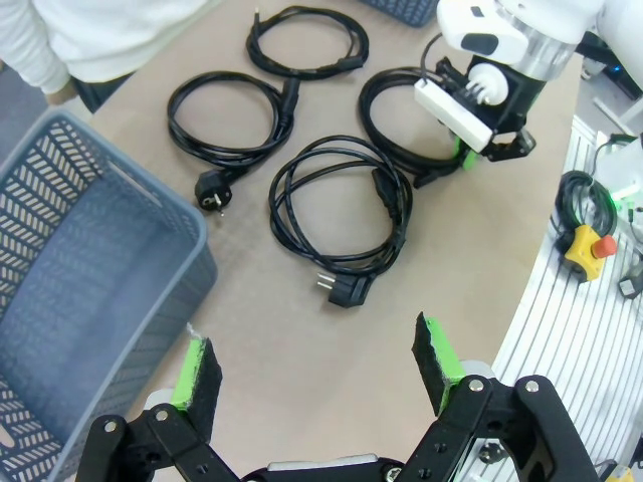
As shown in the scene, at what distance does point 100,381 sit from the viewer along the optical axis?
0.320 m

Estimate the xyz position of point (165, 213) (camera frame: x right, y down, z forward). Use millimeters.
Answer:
(-150, -32, 324)

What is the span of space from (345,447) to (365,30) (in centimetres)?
56.4

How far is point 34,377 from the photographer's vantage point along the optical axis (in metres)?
0.305

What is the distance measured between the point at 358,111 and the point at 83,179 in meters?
0.350

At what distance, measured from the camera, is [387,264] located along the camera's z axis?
379 millimetres

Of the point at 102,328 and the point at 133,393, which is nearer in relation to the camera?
the point at 133,393

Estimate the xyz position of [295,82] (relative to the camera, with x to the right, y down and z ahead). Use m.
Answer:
(-0.033, -0.198, 0.410)

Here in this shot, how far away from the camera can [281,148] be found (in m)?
0.419

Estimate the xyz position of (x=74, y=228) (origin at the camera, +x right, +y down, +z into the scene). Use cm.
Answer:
(-29.1, -2.1, 35.8)

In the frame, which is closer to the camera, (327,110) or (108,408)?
(108,408)

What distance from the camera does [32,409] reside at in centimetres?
29.3

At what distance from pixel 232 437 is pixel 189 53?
19.41 inches

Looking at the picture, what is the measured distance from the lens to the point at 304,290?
1.235 ft

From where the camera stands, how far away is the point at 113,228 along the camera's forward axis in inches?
14.37

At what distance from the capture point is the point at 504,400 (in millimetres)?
92

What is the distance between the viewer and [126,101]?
415mm

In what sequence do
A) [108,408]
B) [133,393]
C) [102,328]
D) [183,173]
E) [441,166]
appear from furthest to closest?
[441,166], [183,173], [102,328], [133,393], [108,408]

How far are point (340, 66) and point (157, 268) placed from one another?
0.335 m

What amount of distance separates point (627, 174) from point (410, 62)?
54.0cm

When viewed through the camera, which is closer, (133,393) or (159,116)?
(133,393)

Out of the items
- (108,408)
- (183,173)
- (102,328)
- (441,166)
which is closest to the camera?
(108,408)

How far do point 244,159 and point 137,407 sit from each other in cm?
29.5
